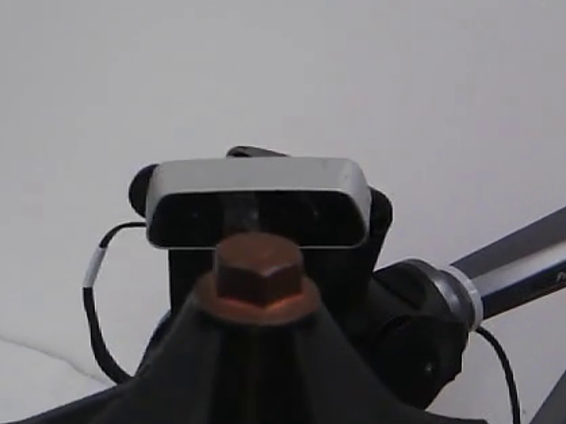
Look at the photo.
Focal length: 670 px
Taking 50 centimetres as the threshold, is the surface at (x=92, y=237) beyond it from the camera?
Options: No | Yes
Yes

